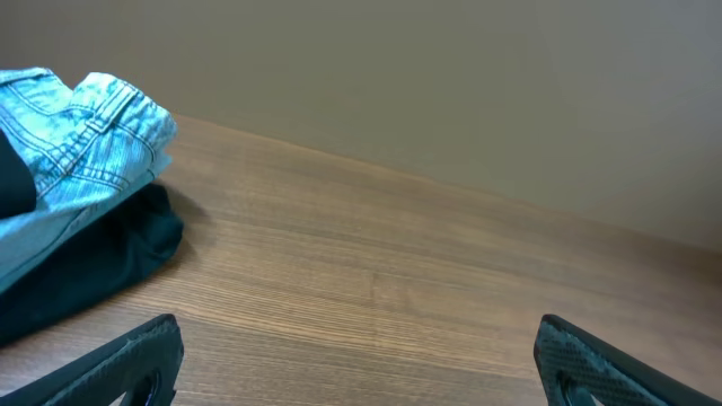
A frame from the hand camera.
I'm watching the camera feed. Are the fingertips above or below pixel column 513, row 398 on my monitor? above
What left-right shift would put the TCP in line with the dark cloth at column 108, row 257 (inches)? left: 7.5
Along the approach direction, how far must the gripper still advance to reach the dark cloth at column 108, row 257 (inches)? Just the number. 6.2
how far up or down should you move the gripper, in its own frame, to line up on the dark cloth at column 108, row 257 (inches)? down: 3.3
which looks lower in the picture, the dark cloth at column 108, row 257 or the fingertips the fingertips
